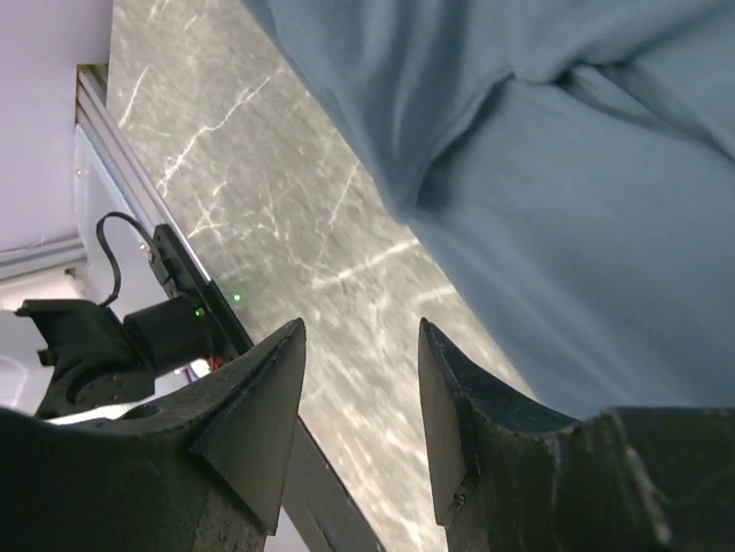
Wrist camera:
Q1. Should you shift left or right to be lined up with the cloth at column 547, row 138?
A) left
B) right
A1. B

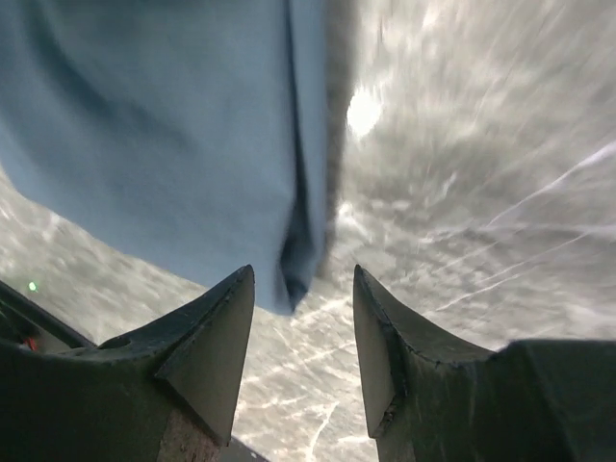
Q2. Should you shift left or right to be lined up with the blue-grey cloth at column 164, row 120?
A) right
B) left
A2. B

